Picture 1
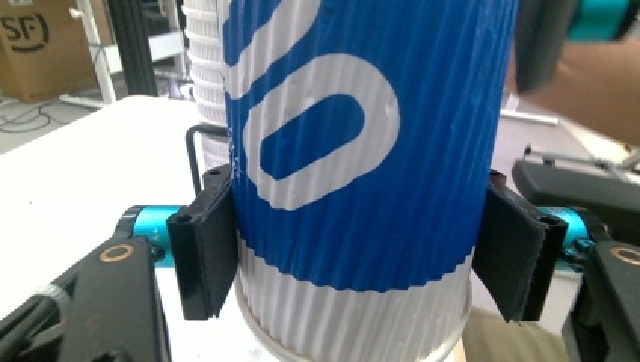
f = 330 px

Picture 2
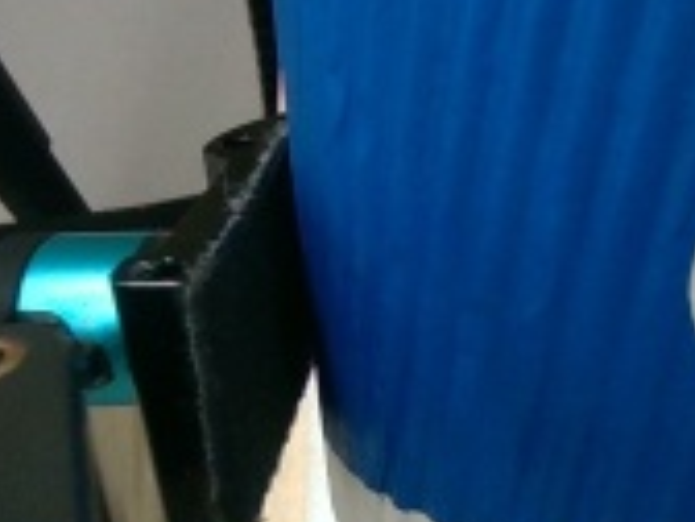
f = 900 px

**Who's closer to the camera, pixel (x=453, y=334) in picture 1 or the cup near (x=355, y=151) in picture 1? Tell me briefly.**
The closer one is the cup near (x=355, y=151) in picture 1.

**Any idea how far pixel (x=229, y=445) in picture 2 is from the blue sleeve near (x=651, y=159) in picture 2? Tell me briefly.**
They're about 0.047 metres apart.

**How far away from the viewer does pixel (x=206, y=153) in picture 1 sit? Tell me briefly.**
It's about 0.267 metres away.

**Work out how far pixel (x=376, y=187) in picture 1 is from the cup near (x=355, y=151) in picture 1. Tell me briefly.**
0.008 metres

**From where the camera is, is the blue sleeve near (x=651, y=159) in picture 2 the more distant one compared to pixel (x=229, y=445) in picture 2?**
no

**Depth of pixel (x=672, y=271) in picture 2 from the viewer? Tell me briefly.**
That's 0.066 metres.

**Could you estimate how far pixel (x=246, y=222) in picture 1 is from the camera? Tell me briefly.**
0.079 metres or so.

